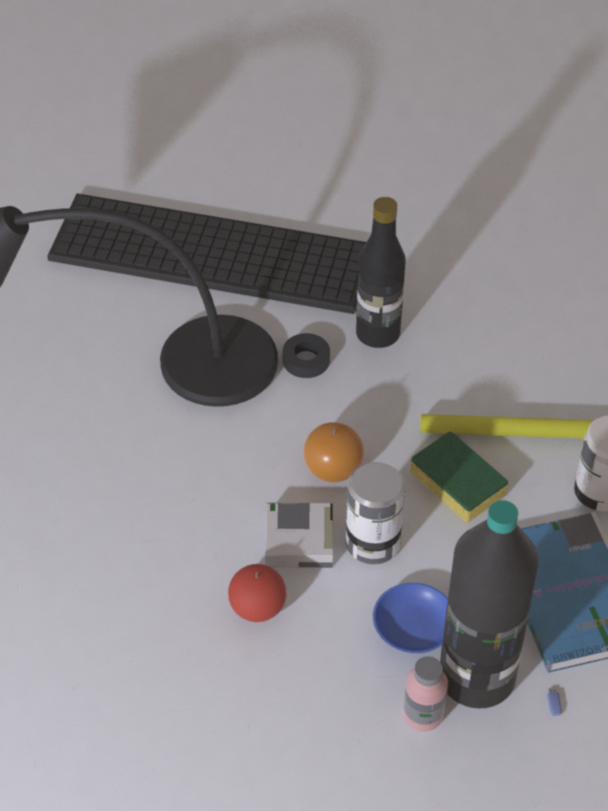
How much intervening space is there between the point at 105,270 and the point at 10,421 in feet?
0.940

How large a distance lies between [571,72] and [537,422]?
2.402ft

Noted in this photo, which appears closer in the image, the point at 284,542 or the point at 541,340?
the point at 284,542

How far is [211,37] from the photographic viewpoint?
8.800 ft

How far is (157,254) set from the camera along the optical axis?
234.8 cm

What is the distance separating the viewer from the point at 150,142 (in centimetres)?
252.3

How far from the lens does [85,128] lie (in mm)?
2541

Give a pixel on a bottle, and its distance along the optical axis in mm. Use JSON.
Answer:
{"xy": [488, 608], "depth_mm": 1758}

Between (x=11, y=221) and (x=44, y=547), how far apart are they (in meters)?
0.394

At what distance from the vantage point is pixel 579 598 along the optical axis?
1986 mm

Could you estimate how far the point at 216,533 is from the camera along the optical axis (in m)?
2.066

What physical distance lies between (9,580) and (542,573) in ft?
2.068

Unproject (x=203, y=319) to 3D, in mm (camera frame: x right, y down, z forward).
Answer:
(-133, -114, 2268)

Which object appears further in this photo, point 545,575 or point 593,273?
point 593,273

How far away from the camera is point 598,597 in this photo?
198.7 cm

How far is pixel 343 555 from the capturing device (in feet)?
6.712

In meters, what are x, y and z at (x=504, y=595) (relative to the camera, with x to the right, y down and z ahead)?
(0.205, 0.194, 1.740)

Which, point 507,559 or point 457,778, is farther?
point 457,778
